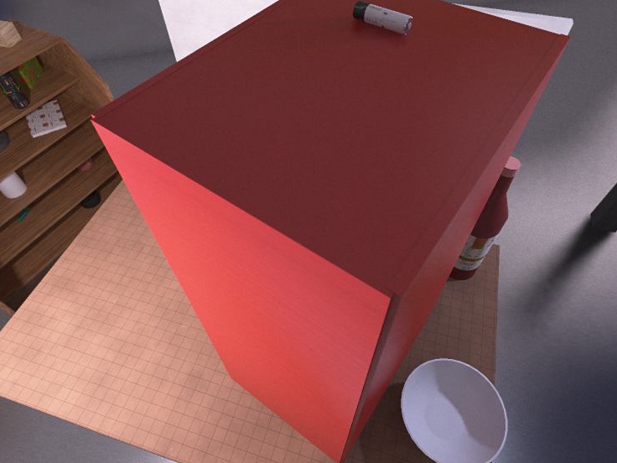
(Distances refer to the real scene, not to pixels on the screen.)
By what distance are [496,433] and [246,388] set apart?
41.0 centimetres

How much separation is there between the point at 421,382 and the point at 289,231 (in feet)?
1.928

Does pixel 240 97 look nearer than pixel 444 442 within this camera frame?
Yes

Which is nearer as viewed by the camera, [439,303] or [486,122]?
[486,122]

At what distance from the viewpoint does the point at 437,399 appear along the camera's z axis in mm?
708

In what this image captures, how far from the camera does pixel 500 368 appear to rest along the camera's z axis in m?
1.531

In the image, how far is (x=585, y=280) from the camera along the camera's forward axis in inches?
68.71

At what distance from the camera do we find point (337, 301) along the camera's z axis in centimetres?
23.5

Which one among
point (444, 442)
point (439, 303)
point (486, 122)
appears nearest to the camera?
point (486, 122)

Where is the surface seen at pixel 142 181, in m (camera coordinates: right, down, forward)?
(-0.122, -0.037, 0.301)

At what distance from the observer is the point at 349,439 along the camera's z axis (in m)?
0.495

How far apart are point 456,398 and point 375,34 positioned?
61.7cm

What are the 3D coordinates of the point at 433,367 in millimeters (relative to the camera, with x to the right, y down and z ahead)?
(216, 234, 703)

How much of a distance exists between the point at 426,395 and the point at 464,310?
7.58 inches

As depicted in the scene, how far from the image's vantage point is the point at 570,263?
179.6 cm

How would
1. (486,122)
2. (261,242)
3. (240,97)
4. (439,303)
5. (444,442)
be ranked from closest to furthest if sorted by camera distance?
(261,242)
(486,122)
(240,97)
(444,442)
(439,303)

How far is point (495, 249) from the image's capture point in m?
0.895

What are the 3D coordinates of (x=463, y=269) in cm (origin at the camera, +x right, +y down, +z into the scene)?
(31.1, 7.7, 81.8)

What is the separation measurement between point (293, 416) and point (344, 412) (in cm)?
23.0

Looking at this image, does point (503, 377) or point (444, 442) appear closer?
point (444, 442)

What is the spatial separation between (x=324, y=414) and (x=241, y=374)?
0.215 meters

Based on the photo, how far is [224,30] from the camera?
1.035m

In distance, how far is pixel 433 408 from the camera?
0.700m
